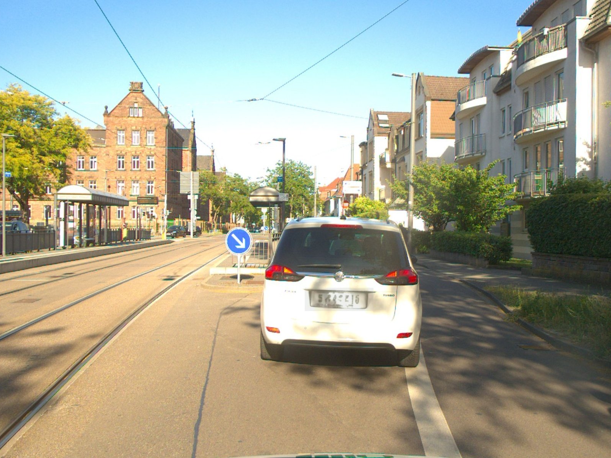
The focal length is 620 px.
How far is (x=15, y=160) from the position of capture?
5010cm

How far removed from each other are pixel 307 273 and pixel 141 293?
8.69m

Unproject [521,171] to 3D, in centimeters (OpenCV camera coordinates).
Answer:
(1066, -272, 3033)

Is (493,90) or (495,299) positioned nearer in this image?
(495,299)

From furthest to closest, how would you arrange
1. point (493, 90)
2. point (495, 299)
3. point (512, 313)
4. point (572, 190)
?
point (493, 90), point (572, 190), point (495, 299), point (512, 313)

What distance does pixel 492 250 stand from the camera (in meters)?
23.3

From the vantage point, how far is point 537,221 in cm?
1867

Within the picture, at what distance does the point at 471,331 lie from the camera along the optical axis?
9.64 metres

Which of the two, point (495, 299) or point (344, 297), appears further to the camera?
point (495, 299)

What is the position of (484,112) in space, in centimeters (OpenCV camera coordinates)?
(1038, -647, 3554)

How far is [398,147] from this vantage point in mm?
63497

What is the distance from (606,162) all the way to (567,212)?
8.55 m

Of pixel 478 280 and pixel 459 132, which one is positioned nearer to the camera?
pixel 478 280

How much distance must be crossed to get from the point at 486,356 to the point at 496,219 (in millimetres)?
22191

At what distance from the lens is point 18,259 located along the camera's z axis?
2177 centimetres

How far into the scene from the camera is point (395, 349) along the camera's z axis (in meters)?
7.10

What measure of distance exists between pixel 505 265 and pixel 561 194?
6.03 metres

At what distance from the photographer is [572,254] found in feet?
54.8

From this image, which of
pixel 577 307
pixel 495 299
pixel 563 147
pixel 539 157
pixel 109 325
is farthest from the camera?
pixel 539 157

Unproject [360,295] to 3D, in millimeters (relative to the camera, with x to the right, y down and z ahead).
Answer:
(582, 665, 6495)

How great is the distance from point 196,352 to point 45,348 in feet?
6.48

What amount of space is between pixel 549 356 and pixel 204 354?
14.2 ft

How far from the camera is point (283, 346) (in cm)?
685
